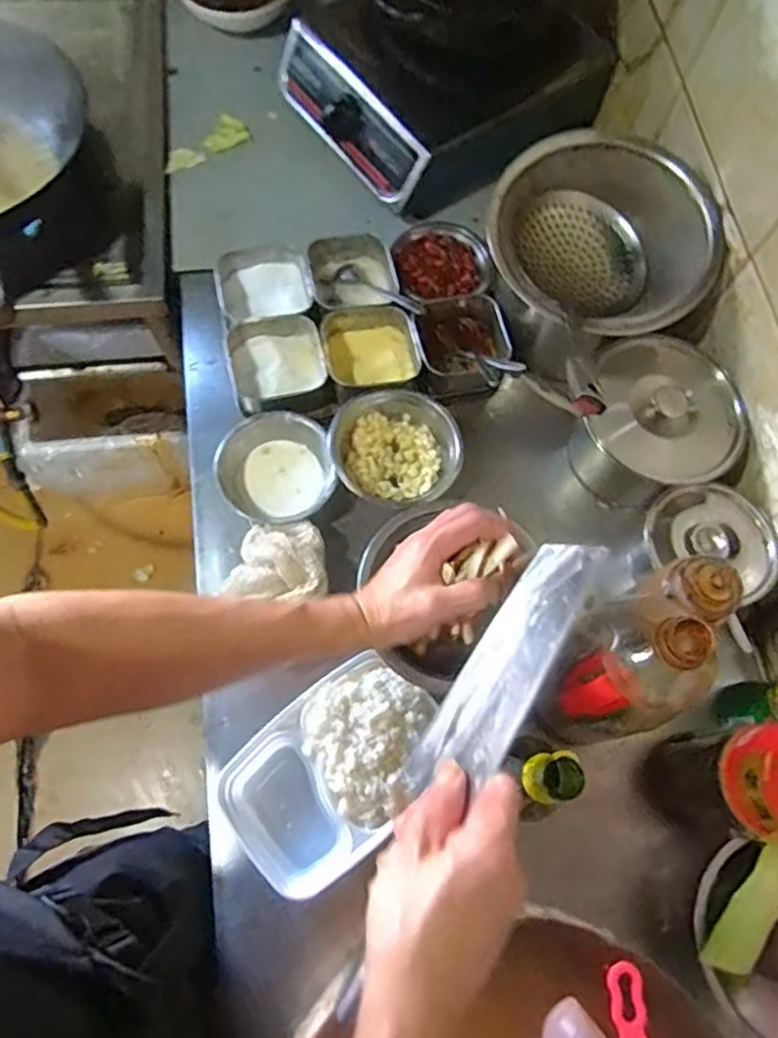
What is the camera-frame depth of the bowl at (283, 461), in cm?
76.1
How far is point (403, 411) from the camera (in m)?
0.719
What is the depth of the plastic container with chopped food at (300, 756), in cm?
64.0
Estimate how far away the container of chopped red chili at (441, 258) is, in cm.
84.2
